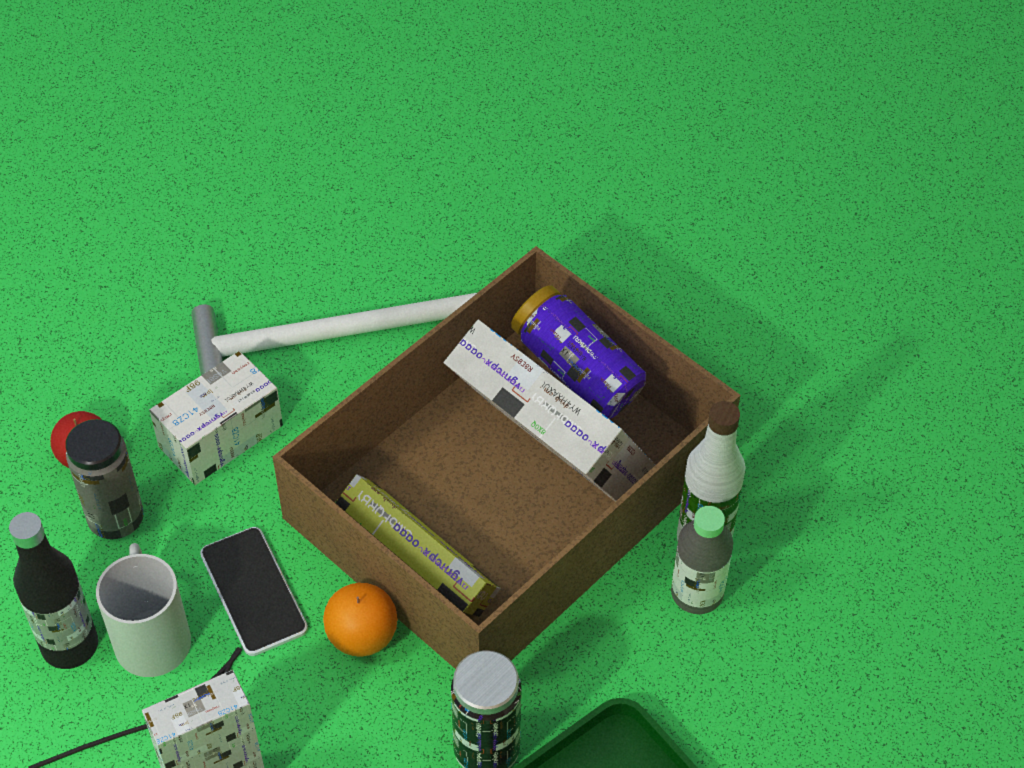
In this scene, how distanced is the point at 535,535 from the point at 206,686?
45.2 centimetres

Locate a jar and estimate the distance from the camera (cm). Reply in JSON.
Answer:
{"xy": [486, 711], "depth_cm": 178.6}

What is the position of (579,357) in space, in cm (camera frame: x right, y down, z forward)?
(7.2, -2.8, 203.7)

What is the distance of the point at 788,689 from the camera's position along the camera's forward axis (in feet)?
6.432

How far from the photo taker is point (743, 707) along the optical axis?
6.391 ft

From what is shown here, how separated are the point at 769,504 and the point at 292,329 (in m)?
0.581

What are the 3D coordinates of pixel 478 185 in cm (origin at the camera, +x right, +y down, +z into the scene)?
(-4.2, -24.7, 237.0)

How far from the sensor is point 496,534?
6.776 ft

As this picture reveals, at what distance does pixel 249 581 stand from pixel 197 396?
8.50 inches

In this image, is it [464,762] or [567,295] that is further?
[567,295]

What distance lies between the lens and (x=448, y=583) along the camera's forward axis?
1.976 metres

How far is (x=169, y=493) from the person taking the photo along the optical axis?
82.58 inches

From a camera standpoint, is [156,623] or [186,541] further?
[186,541]

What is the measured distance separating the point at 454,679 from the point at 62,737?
42.5 centimetres

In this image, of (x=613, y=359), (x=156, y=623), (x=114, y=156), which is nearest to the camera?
(x=156, y=623)

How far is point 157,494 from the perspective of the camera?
2.097 meters

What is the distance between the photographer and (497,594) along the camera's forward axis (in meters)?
2.021

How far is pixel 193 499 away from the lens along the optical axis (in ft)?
6.867
